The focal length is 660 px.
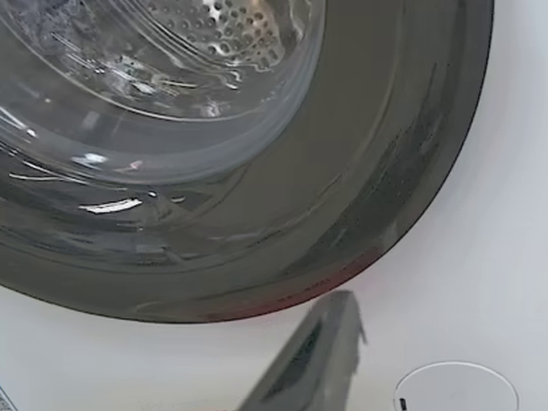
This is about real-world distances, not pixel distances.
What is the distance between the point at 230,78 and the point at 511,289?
0.277 metres

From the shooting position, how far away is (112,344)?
68.3cm

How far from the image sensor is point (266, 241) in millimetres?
510

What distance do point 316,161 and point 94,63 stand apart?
19.6 centimetres

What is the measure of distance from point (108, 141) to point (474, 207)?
0.282 m

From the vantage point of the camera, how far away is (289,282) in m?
0.518

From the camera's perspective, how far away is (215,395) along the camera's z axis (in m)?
0.690

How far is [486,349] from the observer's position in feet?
1.890

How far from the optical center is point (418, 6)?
1.260 ft

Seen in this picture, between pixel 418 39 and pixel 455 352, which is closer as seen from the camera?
pixel 418 39

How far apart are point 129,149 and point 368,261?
201 millimetres

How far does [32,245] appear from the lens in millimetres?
584

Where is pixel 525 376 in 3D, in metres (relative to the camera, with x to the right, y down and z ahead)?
(0.231, 0.163, 0.585)

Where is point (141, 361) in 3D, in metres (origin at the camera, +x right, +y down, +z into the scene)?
(-0.121, 0.151, 0.688)

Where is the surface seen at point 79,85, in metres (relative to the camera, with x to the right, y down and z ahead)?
(-0.139, -0.089, 0.571)

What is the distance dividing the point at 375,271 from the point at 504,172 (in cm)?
14.5

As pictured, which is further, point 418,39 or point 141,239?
point 141,239

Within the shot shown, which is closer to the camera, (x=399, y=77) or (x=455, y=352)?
(x=399, y=77)

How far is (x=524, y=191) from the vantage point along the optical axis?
18.70 inches

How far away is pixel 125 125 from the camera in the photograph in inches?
22.02

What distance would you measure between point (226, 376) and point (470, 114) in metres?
0.389
